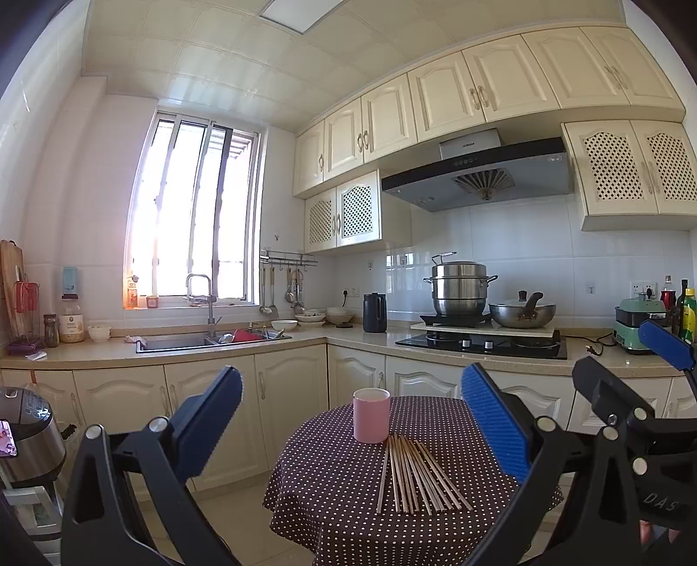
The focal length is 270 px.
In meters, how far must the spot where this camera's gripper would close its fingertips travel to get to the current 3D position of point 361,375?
1.230

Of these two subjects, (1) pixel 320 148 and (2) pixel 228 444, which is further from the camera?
(1) pixel 320 148

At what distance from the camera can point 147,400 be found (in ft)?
2.558

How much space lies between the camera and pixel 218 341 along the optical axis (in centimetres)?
131.2

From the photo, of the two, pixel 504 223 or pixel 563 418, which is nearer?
pixel 563 418

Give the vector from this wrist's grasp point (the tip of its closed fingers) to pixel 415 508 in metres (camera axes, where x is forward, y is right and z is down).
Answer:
(0.158, 0.095, 0.281)

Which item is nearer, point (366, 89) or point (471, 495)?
point (471, 495)

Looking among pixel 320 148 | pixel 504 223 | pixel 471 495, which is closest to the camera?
pixel 471 495

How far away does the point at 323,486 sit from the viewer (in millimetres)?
350

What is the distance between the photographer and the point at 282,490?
344 millimetres

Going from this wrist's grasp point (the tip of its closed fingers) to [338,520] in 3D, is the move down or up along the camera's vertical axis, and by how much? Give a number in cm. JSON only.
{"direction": "down", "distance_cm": 28.2}

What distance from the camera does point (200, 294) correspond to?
156.2 centimetres

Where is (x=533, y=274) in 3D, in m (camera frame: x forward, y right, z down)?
(1.195, 0.980, -0.095)

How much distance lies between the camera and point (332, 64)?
120.0 centimetres

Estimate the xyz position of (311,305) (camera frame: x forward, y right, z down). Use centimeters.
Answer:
(213.0, -31.2, 10.9)

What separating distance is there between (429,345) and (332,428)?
693 mm

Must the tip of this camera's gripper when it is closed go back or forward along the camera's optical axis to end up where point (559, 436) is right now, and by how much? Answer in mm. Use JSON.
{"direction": "back", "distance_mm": 76}

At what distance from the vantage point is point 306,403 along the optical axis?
4.435 feet

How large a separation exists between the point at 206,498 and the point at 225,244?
1627mm

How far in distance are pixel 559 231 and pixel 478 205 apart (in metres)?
0.520

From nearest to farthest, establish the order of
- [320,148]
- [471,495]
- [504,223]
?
[471,495] < [504,223] < [320,148]

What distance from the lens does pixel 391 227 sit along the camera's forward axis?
5.264ft

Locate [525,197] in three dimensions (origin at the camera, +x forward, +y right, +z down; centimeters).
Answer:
(116.9, 95.3, -51.9)

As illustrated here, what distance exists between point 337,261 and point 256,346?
1275 millimetres

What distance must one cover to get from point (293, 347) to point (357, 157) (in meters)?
1.180

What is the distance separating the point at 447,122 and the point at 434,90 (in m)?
0.249

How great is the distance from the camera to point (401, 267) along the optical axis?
1841 millimetres
